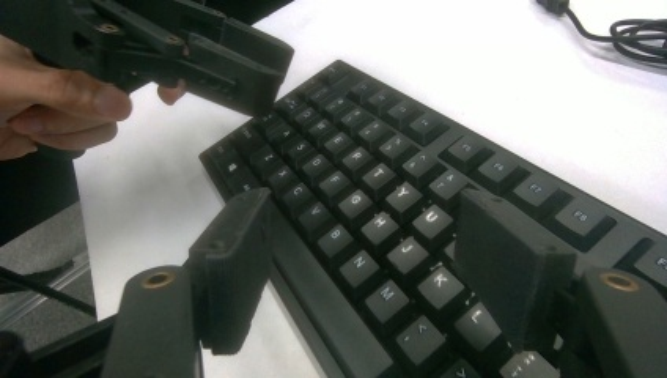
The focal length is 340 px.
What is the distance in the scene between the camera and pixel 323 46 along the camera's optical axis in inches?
12.68

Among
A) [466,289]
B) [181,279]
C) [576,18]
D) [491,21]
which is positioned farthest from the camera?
[491,21]

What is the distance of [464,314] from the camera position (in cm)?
12.4

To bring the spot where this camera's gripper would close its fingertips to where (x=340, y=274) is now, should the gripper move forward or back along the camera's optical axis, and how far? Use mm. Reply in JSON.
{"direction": "forward", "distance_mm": 37}

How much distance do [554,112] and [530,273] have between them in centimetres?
16.8

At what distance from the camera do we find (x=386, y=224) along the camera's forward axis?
156 millimetres

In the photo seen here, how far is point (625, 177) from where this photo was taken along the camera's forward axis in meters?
0.16

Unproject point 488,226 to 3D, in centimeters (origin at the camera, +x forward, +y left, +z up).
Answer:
(8.4, -3.8, -0.9)

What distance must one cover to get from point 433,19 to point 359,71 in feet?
0.36

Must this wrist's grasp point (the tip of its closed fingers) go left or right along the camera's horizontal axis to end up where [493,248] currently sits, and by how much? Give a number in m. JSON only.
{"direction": "right", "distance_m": 0.030}

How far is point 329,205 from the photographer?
0.18 metres

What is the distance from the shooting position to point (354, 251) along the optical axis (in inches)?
6.13

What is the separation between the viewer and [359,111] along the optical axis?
210 mm

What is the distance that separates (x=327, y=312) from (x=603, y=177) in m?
0.15

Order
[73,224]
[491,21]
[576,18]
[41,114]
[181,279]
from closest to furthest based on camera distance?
[181,279], [41,114], [576,18], [491,21], [73,224]

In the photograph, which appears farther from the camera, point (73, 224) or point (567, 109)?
point (73, 224)

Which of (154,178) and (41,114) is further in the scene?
(154,178)

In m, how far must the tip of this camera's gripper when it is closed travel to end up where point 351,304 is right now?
0.05

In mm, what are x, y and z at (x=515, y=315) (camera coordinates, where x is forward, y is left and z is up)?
(74, -39, -27)

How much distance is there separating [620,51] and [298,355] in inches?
9.98

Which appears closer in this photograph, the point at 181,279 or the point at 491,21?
the point at 181,279

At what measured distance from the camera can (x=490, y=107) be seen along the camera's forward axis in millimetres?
214

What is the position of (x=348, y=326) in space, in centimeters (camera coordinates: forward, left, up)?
(13.5, -0.6, -5.4)

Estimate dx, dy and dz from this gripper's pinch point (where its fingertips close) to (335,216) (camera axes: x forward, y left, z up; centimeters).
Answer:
(6.2, 0.7, -0.8)

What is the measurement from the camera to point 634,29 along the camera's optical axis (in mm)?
209

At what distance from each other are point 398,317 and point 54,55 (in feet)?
0.56

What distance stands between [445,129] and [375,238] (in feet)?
0.25
